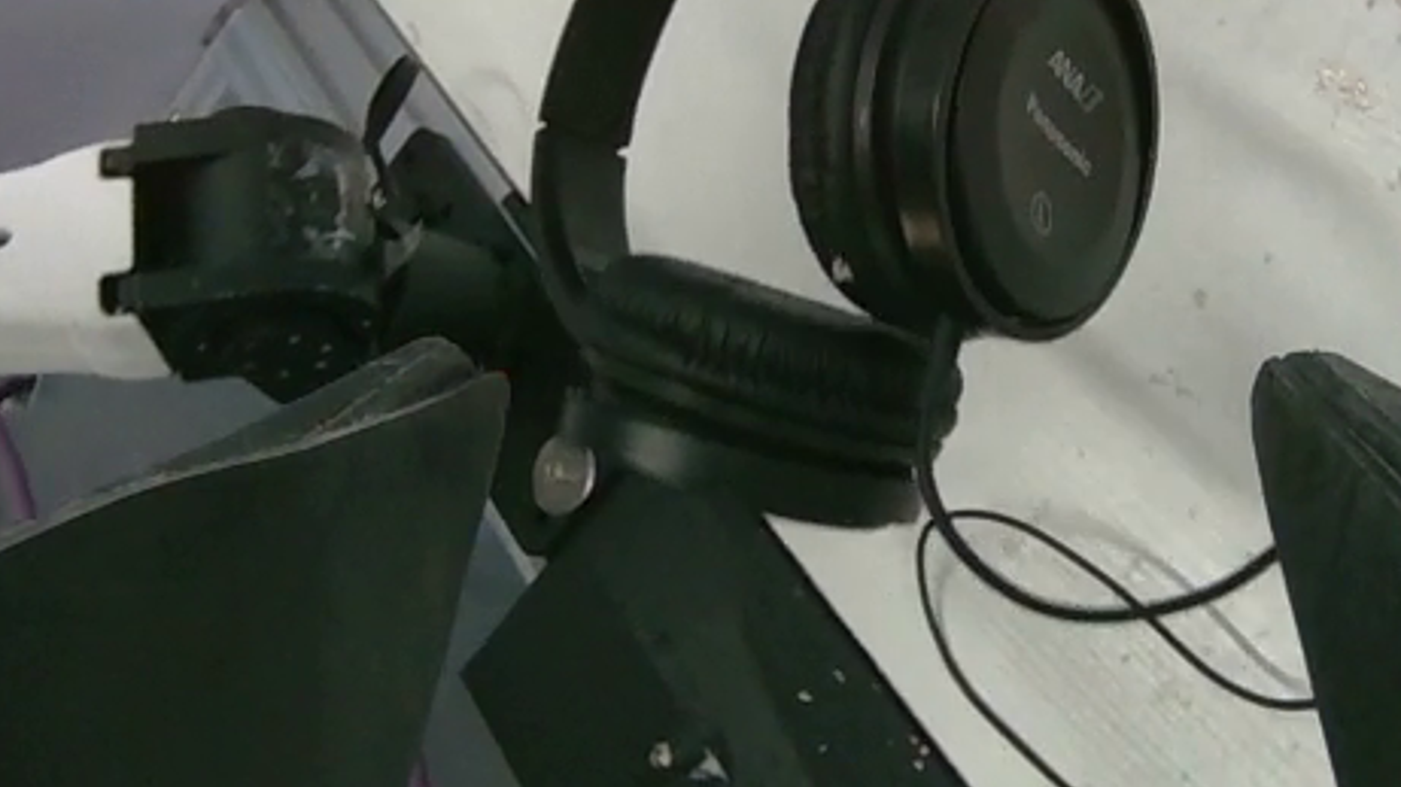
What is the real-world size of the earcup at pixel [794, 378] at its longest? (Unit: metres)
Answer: around 0.058 m
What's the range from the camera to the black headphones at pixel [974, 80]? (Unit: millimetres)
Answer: around 199 mm
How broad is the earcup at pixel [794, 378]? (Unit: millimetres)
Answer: around 27 mm
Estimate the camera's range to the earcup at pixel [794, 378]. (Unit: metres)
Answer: around 0.216 m
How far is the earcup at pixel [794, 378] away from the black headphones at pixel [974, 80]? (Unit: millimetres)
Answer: around 57 mm
